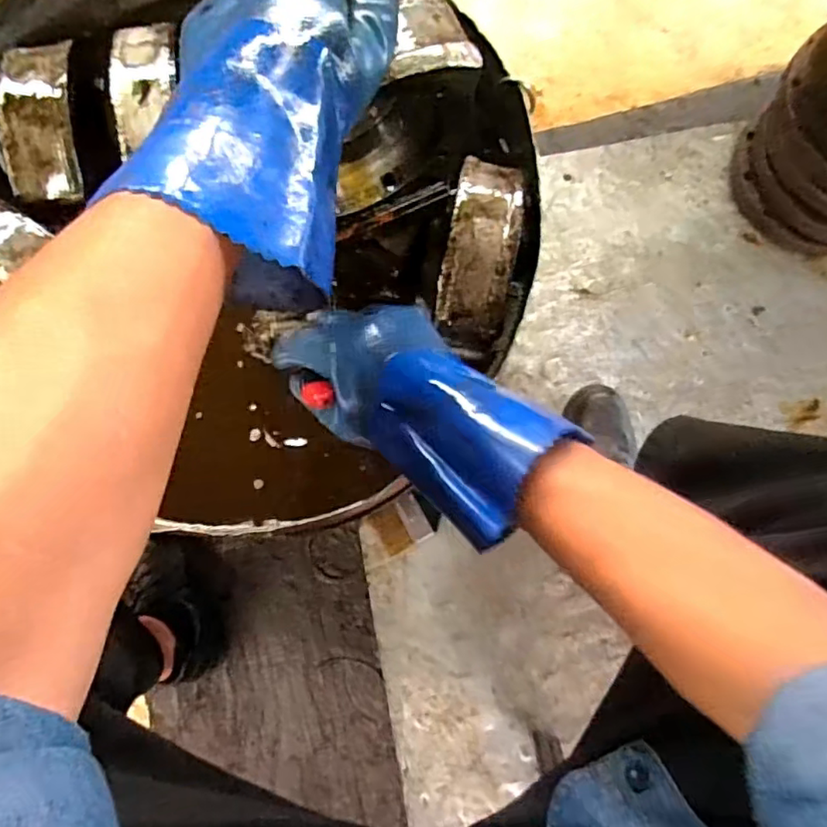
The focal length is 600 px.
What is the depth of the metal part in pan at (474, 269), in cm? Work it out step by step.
Opposite edges: (498, 166), (460, 354)
True span ≈ 16.7 cm
Span in the image = √((498 - 460)² + (354 - 166)²) = 192 px
Depth = focal length · true span / span in the image = 600 · 16.7 / 192 = 52.2 cm
